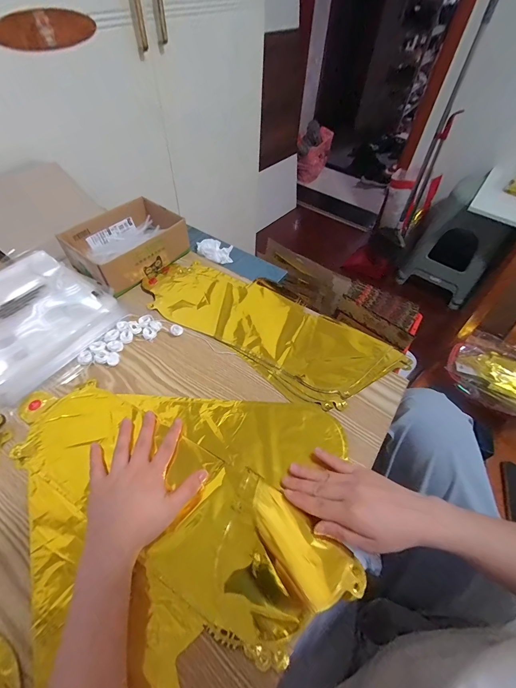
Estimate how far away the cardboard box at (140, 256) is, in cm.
55.9
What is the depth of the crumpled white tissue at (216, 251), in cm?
61.5
